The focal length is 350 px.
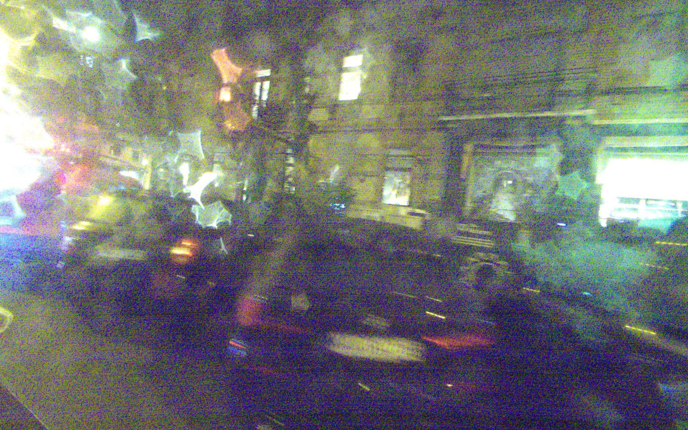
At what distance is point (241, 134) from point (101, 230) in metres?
13.2

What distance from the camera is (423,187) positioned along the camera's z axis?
462 inches

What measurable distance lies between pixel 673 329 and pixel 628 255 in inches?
19.5

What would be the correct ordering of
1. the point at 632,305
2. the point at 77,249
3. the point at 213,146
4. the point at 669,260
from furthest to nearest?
the point at 213,146 → the point at 77,249 → the point at 632,305 → the point at 669,260

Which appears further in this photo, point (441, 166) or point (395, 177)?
point (395, 177)

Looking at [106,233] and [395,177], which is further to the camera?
[395,177]

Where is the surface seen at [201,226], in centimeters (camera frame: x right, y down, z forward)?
(-173, 2, 423)

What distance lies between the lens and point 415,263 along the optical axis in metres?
2.24

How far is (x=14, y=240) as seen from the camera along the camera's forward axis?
199 inches

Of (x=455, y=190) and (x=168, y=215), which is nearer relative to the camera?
(x=168, y=215)

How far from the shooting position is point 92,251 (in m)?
3.81

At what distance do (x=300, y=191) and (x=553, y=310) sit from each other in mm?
8432

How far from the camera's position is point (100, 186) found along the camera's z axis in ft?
19.6

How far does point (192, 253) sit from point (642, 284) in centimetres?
410

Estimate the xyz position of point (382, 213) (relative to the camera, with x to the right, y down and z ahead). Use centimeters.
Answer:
(84, -25, 808)

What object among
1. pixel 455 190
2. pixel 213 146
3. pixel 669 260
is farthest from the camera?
pixel 213 146

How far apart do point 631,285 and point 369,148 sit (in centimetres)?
951

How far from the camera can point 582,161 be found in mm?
9367

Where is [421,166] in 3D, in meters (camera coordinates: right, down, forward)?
(2.52, -1.86, 11.76)

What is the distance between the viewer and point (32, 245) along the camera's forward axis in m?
5.06

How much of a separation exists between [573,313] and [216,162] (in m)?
17.2

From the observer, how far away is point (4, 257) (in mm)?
5030

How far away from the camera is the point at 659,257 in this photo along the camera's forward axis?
7.40ft
